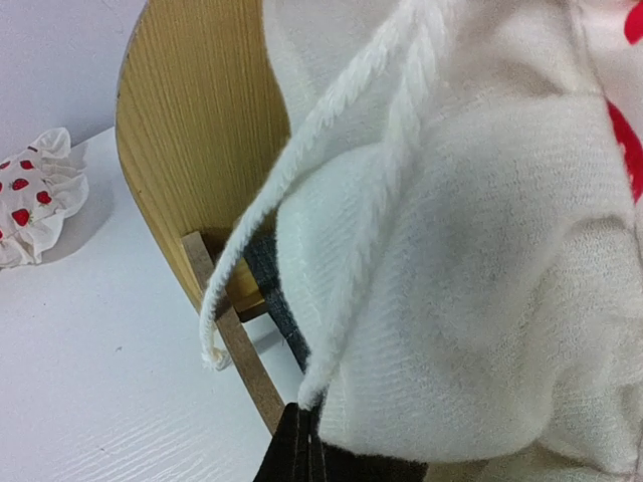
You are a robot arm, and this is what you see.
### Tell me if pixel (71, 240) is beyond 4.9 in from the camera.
Yep.

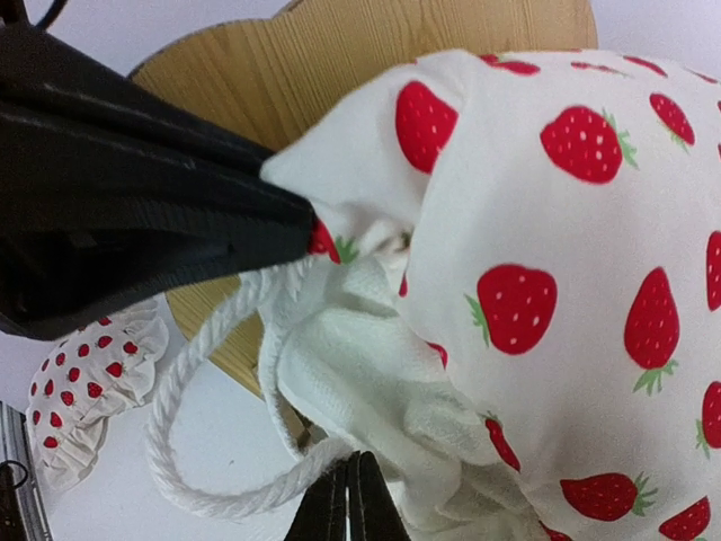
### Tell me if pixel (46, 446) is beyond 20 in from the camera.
Nope.

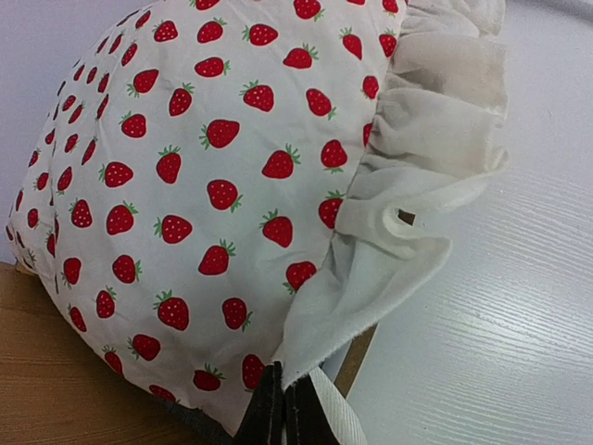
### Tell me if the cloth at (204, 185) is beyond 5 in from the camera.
Yep.

